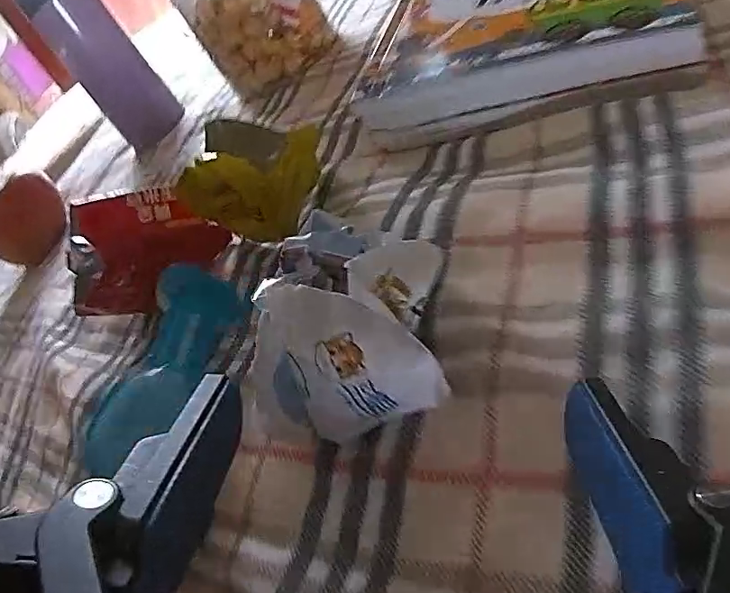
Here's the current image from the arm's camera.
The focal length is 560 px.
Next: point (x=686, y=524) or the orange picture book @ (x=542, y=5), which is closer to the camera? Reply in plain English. Comparing point (x=686, y=524) and the orange picture book @ (x=542, y=5), the smaller distance from the camera belongs to point (x=686, y=524).
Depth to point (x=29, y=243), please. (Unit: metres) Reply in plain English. Point (x=29, y=243) appears at a camera distance of 0.445 m.
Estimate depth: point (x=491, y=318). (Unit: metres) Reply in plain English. From where the picture was taken, point (x=491, y=318) is about 0.160 m away.
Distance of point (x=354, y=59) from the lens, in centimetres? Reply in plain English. Measured from the camera, point (x=354, y=59) is 34.9 cm away.
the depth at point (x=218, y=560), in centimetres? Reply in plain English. Point (x=218, y=560) is at a depth of 16.5 cm.
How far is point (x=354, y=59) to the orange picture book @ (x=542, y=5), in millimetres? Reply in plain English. In the real scene, point (x=354, y=59) and the orange picture book @ (x=542, y=5) are separated by 156 mm, point to point.
